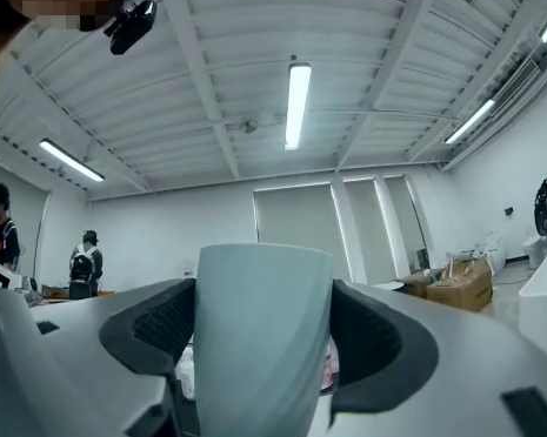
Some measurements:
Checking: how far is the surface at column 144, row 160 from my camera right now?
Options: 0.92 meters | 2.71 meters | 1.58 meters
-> 2.71 meters
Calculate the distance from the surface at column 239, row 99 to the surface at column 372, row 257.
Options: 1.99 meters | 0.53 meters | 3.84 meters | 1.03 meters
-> 3.84 meters
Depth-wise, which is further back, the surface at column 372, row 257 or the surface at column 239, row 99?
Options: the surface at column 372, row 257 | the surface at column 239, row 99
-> the surface at column 372, row 257
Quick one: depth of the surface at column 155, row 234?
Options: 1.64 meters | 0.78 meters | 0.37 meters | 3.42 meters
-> 3.42 meters
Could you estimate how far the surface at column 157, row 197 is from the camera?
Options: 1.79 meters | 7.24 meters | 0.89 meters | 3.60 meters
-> 3.60 meters
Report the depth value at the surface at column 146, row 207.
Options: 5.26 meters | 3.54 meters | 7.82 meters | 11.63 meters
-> 3.54 meters
